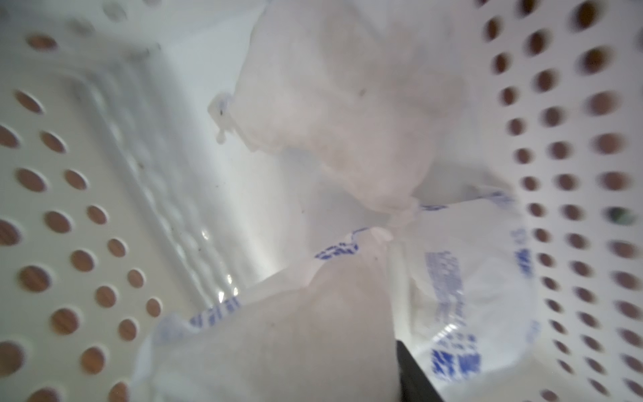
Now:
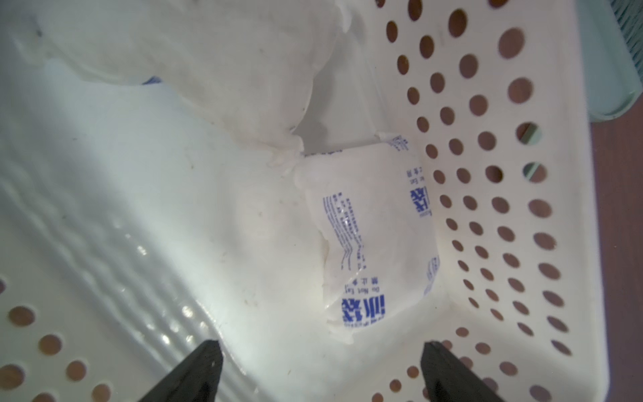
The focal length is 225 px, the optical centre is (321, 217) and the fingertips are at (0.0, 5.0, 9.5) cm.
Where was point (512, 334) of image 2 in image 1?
out of view
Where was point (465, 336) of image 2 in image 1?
[552, 400]
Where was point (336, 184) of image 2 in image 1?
[443, 242]
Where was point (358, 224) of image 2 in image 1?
[462, 283]
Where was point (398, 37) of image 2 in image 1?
[518, 102]
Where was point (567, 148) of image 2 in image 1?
out of view
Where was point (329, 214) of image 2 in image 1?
[430, 268]
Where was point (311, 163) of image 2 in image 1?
[421, 221]
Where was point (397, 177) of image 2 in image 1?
[500, 234]
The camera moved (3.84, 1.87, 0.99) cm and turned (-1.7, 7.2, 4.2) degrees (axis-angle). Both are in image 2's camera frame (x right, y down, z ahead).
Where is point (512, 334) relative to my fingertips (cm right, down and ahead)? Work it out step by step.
Same point in image 1: out of view, so can't triangulate
Depth by eye ≈ 13.4 cm
Right of the camera ≈ 11.4 cm
Down from the camera ≈ 6.5 cm
From the fingertips = (right, down, depth) - fingertips = (11.4, 6.5, 13.4) - (0.0, 5.0, 9.5) = (11.4, 1.5, 3.9) cm
Would closing now pinch that exact spot? no
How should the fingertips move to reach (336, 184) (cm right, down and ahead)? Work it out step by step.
Same point in image 1: (443, 242)
Lens distortion: small
With the camera's turn undone = (443, 242) rotated by (1.7, -7.2, -4.2) degrees = (410, 227)
Shift in x = 410 - 336 = 74 px
Pixels from centre = 410 - 321 = 89 px
Depth = (focal length · move right - pixels from centre · move ahead) / shift = (225 · 3.84 - 89 · 0.99) / 74 = (864 - 88.11) / 74 = 775.89 / 74 = 10.5 cm
Right of the camera = (x - centre x) · depth / focal length = (336 - 321) · 10.5 / 225 = 0.7 cm
Down from the camera = (y - centre y) · depth / focal length = (184 - 217) · 10.5 / 225 = -1.5 cm
From the fingertips = (right, down, depth) - fingertips = (0.7, -1.5, 10.5) - (0.0, 5.0, 9.5) = (0.7, -6.5, 1.0) cm
Would closing now pinch that exact spot? no
